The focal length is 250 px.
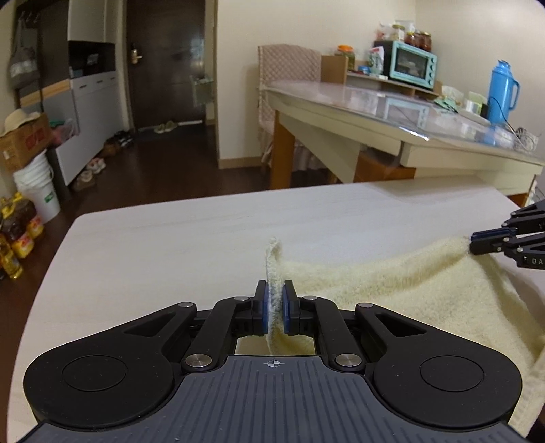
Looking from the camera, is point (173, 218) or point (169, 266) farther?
point (173, 218)

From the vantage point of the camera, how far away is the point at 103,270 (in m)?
0.210

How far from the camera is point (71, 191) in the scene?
158.6 centimetres

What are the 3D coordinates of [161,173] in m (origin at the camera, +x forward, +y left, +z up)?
(1.847, 0.881, 0.401)

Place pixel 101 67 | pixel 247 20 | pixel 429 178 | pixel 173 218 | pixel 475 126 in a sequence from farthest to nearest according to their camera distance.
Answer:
pixel 101 67
pixel 247 20
pixel 475 126
pixel 429 178
pixel 173 218

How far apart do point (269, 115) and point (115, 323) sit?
1.571 metres

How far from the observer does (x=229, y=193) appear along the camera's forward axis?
5.309 ft

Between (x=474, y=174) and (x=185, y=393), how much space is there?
2.212 ft

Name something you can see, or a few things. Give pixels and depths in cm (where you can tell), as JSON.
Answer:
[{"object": "white table", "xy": [170, 245], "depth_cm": 24.6}, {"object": "blue flask", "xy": [504, 92]}, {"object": "toaster oven", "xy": [412, 65], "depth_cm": 140.5}, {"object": "glass-topped table", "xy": [392, 112]}, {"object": "cream terry towel", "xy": [392, 290], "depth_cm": 19.7}]

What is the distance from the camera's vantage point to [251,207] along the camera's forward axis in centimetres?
31.0

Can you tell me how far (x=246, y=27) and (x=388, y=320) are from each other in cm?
183.8

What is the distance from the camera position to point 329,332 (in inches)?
3.02

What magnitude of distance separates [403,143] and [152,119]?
3.255 m

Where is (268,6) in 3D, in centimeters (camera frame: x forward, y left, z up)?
(124.0, 3.3, 146.7)

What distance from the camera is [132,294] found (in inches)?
7.56

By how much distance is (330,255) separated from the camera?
9.64 inches

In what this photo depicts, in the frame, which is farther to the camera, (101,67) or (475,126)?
(101,67)

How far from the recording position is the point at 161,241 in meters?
0.251
